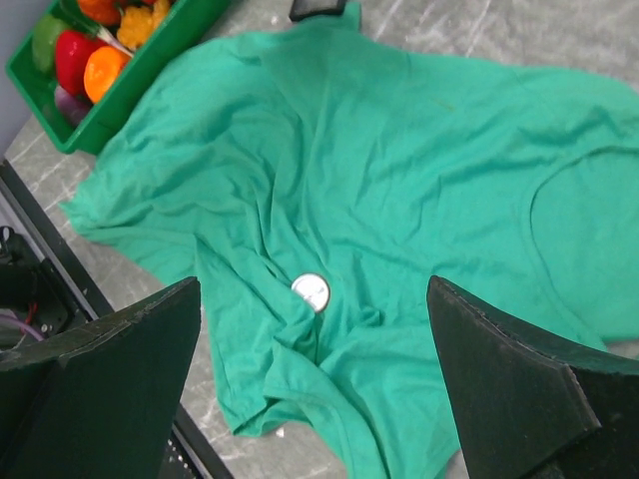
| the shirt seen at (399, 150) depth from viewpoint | 40.7 centimeters. |
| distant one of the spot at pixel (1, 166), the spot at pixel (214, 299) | The spot at pixel (1, 166). |
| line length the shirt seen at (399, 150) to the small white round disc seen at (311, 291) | 17.5 centimeters. |
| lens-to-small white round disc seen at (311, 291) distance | 41.4 centimeters. |
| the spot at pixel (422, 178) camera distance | 39.8 centimeters. |
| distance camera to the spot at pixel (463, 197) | 38.0 centimeters. |
